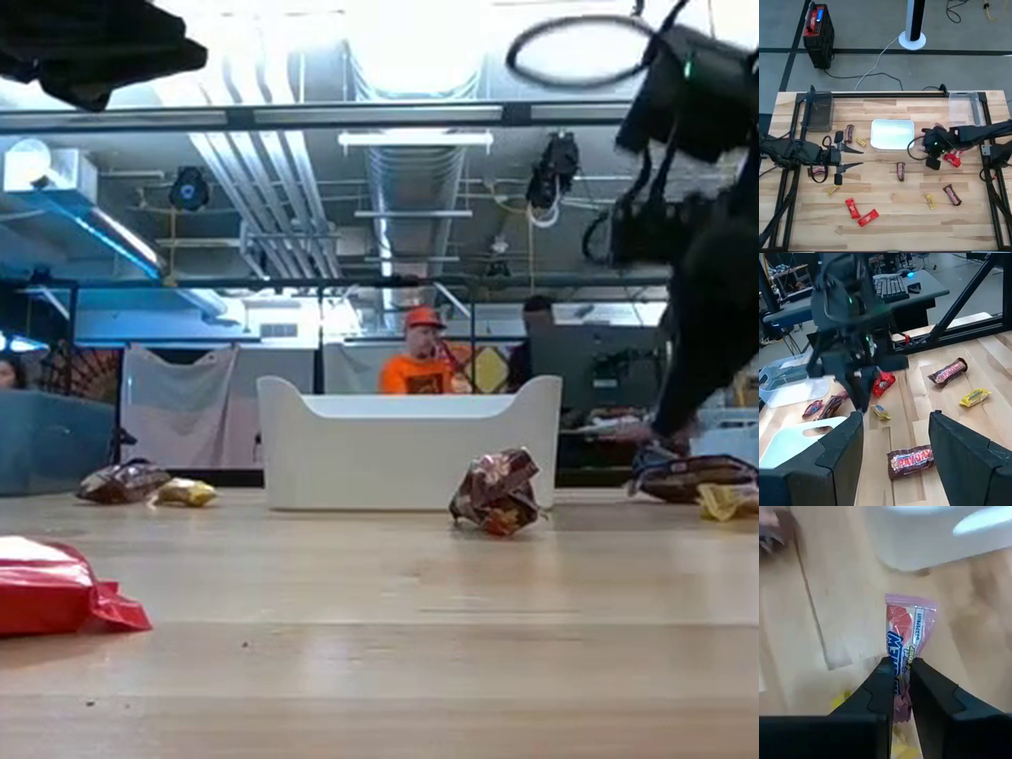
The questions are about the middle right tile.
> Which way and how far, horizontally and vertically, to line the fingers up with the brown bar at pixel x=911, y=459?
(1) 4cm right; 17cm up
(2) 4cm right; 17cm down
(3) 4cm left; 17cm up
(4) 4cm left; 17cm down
2
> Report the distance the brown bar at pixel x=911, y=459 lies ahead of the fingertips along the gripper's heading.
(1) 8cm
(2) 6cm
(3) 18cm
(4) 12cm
3
